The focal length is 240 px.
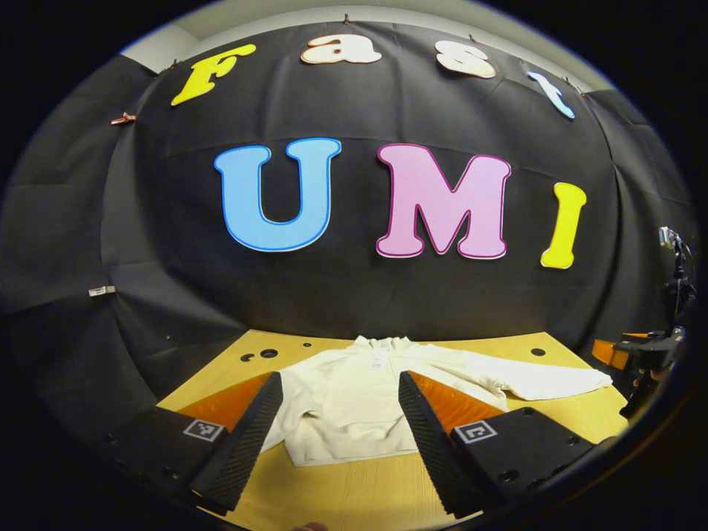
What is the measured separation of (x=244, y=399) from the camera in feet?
0.324

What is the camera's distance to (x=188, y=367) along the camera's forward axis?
0.648m

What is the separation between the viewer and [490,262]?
564mm

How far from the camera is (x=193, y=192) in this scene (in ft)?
1.748

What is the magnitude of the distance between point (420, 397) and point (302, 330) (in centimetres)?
67.8

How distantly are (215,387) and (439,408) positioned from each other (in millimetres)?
568

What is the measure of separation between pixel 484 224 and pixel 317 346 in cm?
62.3

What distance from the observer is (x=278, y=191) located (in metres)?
0.530

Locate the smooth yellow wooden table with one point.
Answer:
[352,495]

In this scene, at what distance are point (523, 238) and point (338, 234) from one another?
0.514 meters

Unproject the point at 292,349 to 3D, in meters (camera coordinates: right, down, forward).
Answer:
(-0.189, 0.295, 0.671)

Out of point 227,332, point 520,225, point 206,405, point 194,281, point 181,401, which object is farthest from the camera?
point 227,332

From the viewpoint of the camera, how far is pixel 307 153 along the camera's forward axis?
0.494m

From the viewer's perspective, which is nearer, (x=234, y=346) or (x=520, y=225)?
(x=520, y=225)

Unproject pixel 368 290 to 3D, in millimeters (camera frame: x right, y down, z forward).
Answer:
(39, 78, 629)

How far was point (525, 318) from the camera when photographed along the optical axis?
0.630 metres

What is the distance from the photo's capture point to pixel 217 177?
1.697 ft

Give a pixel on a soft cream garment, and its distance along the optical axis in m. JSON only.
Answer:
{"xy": [352, 402], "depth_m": 0.430}

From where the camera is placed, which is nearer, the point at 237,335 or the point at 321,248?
the point at 321,248
